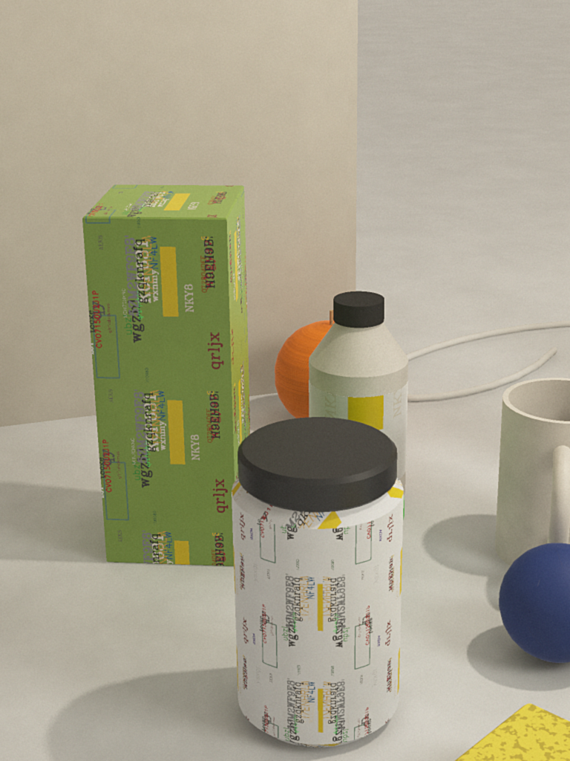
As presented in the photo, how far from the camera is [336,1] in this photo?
87.2 centimetres

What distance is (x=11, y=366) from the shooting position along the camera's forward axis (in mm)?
895

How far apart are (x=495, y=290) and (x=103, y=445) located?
0.579m

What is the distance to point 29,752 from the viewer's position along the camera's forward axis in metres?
0.571

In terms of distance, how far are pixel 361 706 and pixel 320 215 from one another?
44.3 centimetres

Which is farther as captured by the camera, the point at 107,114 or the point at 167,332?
the point at 107,114

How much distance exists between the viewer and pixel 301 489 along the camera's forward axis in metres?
0.523

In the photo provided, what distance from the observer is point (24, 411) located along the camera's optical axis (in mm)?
909

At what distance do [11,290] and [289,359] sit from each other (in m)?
0.193

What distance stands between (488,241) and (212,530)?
0.713 meters

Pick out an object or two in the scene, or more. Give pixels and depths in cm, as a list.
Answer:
- box (168, 367): 68.1 cm
- mug (534, 467): 68.7 cm

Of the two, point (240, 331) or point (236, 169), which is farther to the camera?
point (236, 169)

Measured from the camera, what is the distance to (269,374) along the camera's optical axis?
95.4cm

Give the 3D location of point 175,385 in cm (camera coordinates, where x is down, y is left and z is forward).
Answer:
(0.3, 5.7, 68.4)

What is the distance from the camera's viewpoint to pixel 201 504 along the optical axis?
2.323ft

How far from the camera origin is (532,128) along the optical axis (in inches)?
75.87

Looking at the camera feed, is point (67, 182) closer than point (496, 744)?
No

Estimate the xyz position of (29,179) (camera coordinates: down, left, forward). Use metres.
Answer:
(-0.132, 0.168, 0.855)
